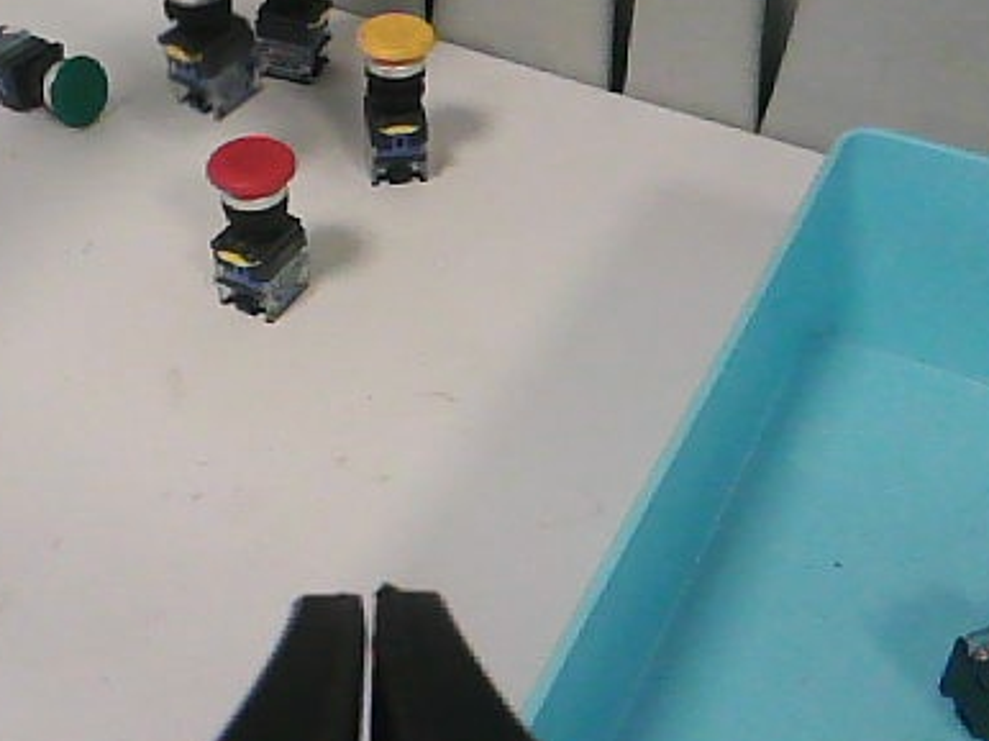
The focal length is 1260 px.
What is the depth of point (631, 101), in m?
0.70
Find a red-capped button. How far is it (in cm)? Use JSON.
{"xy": [249, 167], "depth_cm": 53.8}
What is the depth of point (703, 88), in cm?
68.2
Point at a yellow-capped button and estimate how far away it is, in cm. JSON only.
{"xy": [390, 37], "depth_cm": 60.6}
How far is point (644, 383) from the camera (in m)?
0.55
